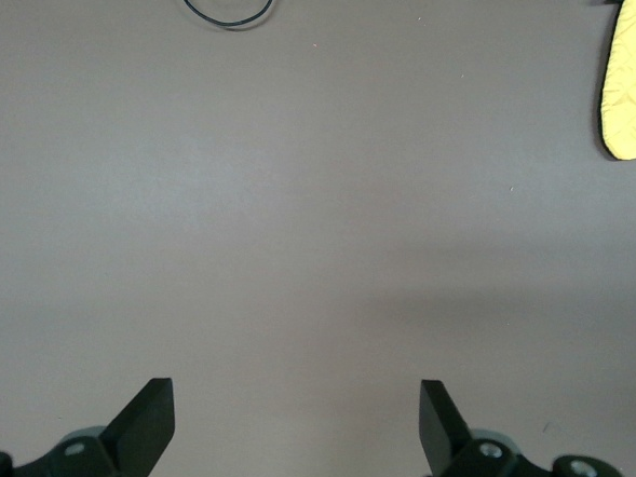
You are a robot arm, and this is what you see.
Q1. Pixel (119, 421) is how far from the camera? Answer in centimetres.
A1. 12.2 cm

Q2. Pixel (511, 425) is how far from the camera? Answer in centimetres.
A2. 64.5 cm

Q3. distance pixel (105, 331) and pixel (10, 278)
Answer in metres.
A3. 0.166 m

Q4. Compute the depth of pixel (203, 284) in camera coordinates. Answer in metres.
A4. 0.638 m

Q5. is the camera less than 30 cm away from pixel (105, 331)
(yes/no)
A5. No

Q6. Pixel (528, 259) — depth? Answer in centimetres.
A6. 62.7 cm

